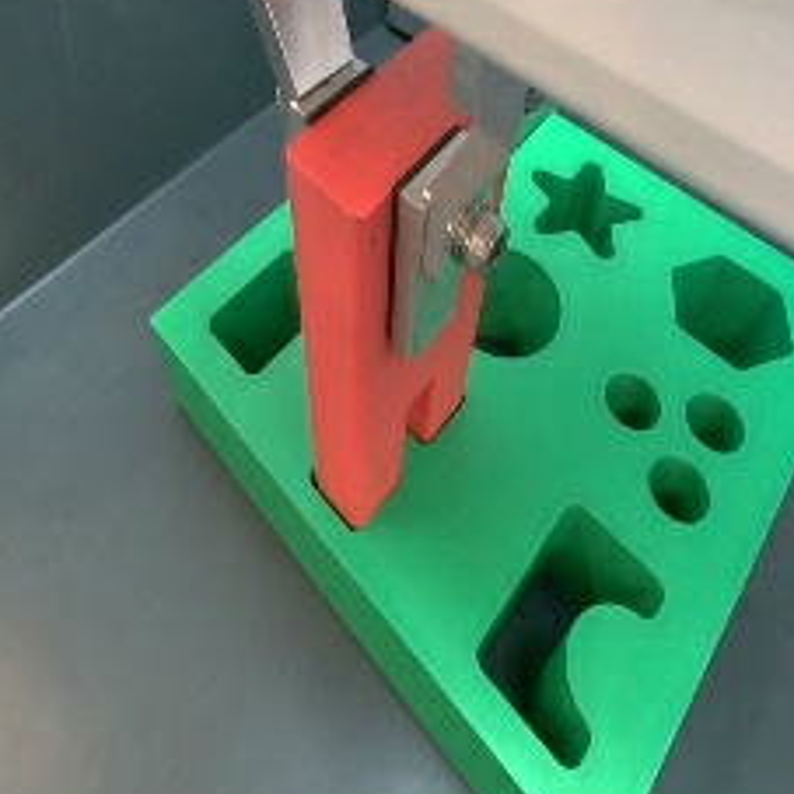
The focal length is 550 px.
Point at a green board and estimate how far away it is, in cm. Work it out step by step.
Position in the image: (550, 582)
Edges: (341, 609), (791, 265)
Size in pixels = sqrt((791 - 341)^2 + (609 - 265)^2) = 566 px
Physical size: about 23.8 cm
Depth = focal length * physical size / size in pixels = 550 * 23.8 / 566 = 23.1 cm
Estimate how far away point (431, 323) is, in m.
0.14
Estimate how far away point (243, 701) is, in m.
0.22
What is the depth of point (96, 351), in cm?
30.2
